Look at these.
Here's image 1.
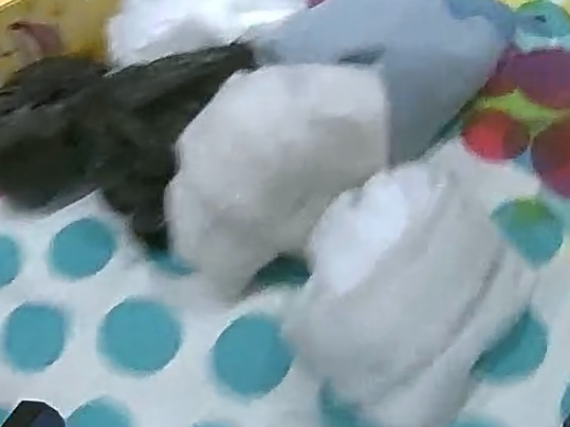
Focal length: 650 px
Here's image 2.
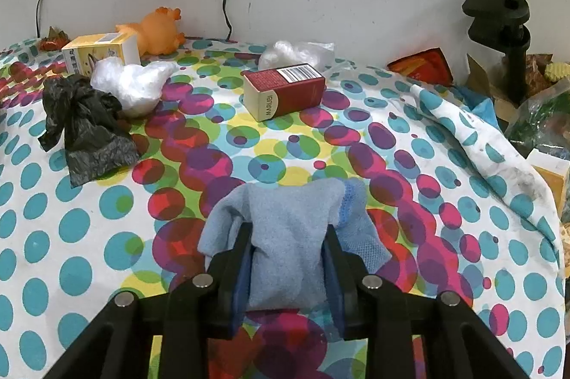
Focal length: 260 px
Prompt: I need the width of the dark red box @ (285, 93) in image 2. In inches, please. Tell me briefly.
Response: Just about 1.5 inches.

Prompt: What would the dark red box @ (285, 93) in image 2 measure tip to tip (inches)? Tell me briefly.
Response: Approximately 2.7 inches.

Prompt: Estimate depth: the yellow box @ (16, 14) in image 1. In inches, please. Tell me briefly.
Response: Close to 8.3 inches.

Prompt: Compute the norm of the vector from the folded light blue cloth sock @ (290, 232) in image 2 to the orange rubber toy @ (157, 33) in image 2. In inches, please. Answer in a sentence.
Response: I get 10.1 inches.

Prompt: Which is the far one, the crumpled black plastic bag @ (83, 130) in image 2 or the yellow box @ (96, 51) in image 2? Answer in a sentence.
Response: The yellow box, it's more distant.

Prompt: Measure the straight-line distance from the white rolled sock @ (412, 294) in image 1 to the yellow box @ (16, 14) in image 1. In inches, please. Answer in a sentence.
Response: That's roughly 6.9 inches.

